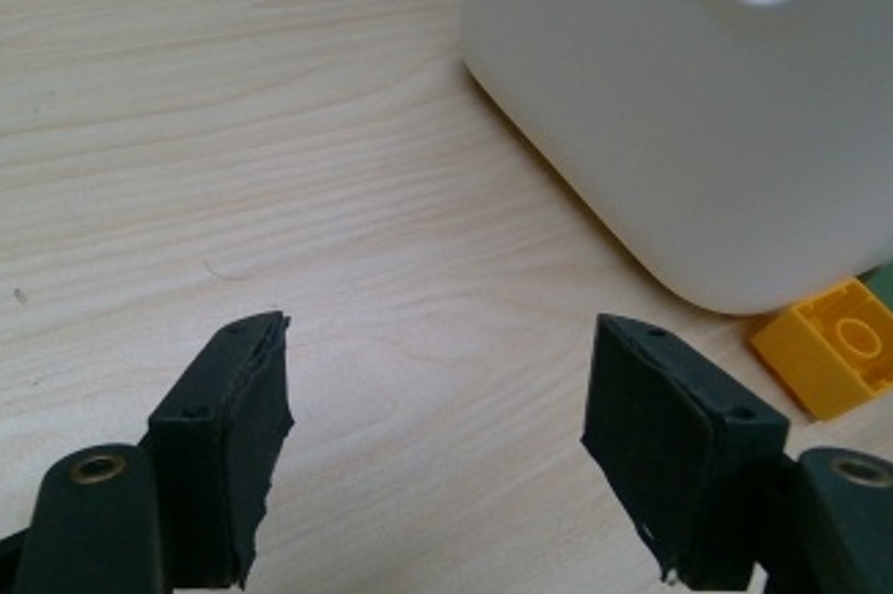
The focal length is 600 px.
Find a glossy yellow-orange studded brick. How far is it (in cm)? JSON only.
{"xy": [836, 345], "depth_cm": 17.1}
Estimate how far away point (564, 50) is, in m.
0.19
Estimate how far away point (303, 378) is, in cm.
16.3
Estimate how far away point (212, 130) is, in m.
0.21
